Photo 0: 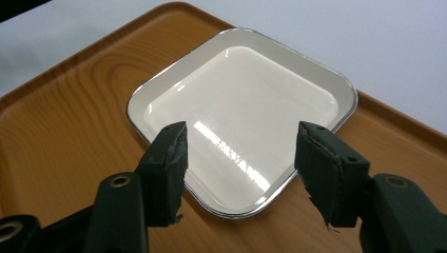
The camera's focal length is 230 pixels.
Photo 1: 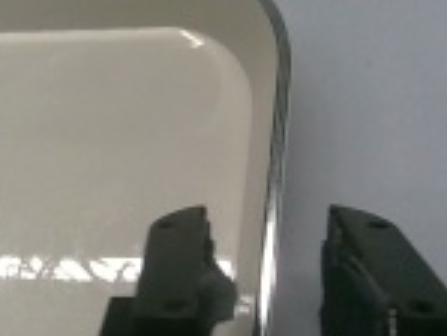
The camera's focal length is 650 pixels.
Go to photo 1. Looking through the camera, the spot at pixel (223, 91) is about 0.136 m away.
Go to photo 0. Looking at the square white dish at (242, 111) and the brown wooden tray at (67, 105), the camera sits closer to the square white dish.
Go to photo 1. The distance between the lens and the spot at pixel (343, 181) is 0.137 m.
